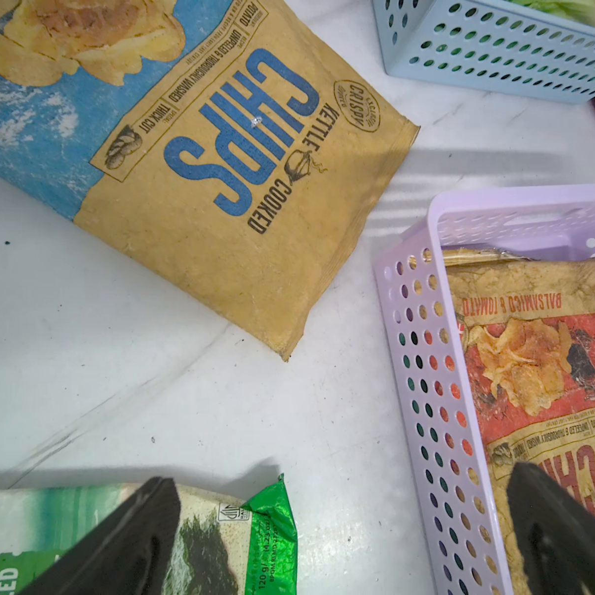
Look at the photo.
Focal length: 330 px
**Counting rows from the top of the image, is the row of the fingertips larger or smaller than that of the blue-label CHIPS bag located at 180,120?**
larger

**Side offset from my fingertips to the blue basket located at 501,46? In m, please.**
right 0.141 m

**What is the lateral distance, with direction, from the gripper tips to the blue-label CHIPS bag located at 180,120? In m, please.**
left 0.084 m

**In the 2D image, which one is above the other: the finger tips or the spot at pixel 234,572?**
the finger tips

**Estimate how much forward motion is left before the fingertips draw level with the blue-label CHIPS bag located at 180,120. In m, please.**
about 0.156 m

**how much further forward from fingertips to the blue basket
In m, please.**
about 0.258 m

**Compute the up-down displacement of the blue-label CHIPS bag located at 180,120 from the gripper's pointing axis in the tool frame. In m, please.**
up 0.087 m

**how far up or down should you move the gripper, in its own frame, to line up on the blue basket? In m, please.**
up 0.136 m

